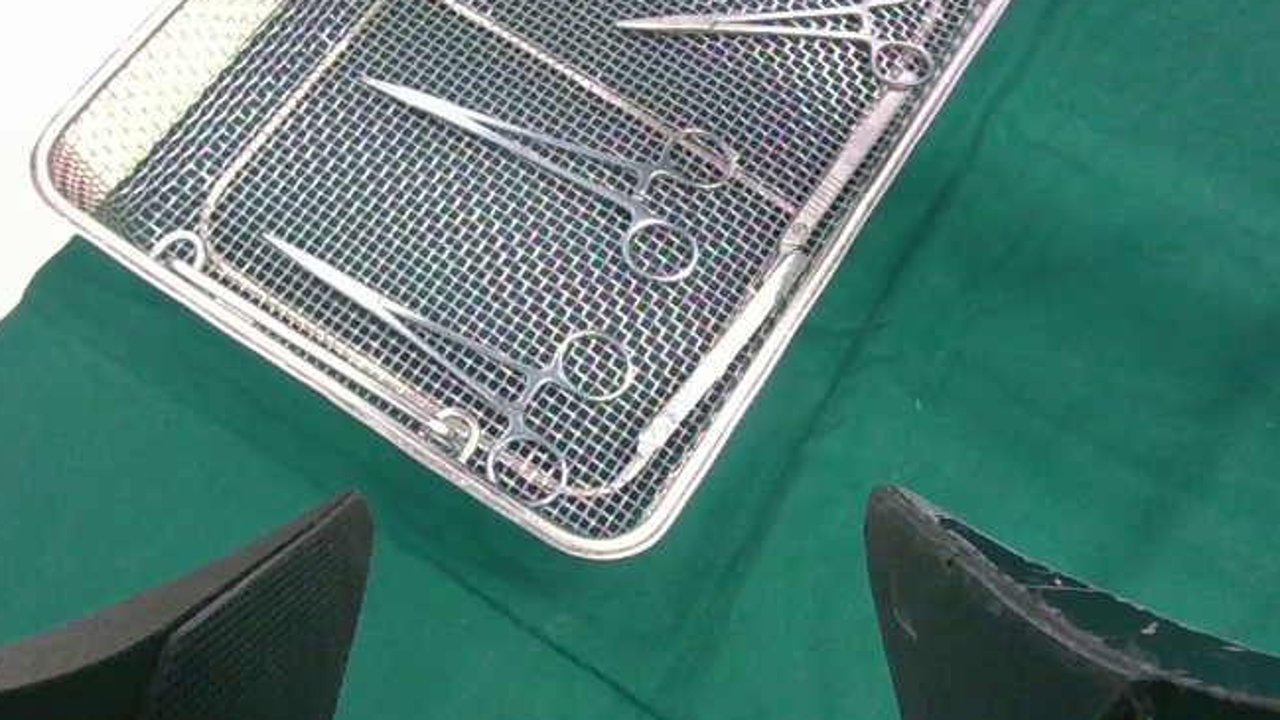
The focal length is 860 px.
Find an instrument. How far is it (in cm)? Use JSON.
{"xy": [896, 54], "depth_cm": 38.5}
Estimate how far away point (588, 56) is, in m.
0.377
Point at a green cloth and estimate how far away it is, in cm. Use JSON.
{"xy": [1117, 348], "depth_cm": 35.5}
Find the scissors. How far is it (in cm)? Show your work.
Location: (519, 438)
Edge pixels: (268, 233), (533, 397)
Apparent size = √((533 - 268)² + (397 - 233)²) = 312 px
Actual size ≈ 12.8 cm
Depth = focal length × actual size / apparent size = 860 × 12.8 / 312 = 35.3 cm
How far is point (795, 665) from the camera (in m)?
0.317
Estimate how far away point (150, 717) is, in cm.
7.8
